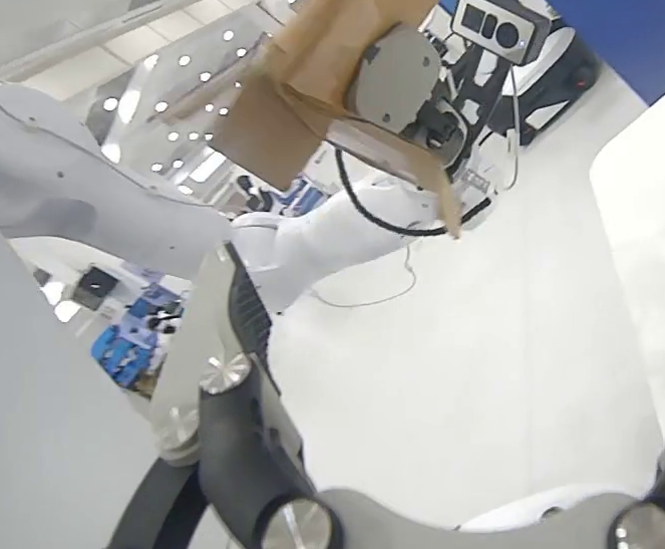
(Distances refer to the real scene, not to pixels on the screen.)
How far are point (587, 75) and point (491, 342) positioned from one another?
156.7cm

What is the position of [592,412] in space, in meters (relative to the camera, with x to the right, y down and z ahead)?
(0.745, 0.407, 1.296)

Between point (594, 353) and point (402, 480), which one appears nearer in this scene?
point (594, 353)

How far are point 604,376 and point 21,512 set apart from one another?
1.40 meters

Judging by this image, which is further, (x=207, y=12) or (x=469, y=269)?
(x=207, y=12)

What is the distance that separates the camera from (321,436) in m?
2.75

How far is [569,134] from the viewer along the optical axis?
2283 millimetres

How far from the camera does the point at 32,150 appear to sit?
0.48 meters

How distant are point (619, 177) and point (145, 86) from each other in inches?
257.71

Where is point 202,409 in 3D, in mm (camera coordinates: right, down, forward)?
(-20, 22, 92)

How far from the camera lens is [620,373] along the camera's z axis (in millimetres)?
1279

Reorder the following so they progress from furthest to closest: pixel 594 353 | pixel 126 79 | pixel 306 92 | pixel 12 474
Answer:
pixel 126 79, pixel 594 353, pixel 12 474, pixel 306 92

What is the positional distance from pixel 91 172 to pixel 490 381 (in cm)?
159.0

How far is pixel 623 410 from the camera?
1207mm

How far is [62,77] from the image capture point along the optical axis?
565.5 centimetres

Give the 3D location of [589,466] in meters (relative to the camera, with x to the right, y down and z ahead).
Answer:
(0.684, 0.523, 1.218)

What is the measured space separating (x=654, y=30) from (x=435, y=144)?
1.37 metres

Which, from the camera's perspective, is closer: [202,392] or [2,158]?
[202,392]

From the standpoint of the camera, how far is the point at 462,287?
238.6cm

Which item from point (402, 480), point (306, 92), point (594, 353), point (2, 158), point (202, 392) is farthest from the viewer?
point (402, 480)

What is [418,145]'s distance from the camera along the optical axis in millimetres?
291

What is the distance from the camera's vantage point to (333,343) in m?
3.42
